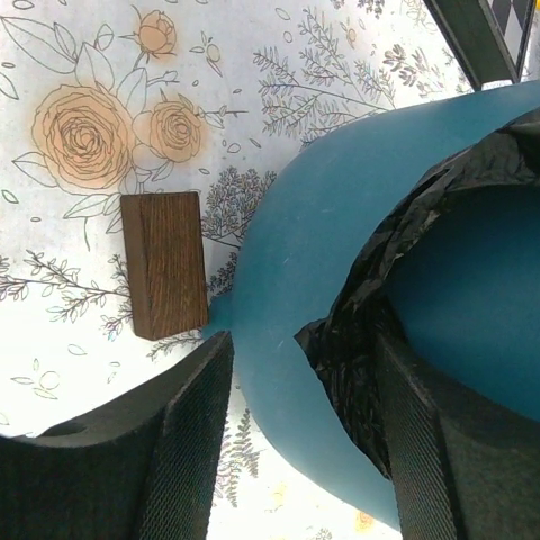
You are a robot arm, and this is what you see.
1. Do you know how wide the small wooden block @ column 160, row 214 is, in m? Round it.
Around 0.03 m
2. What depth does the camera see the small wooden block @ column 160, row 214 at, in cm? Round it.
Around 19 cm
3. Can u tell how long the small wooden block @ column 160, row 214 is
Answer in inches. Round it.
Around 2 in
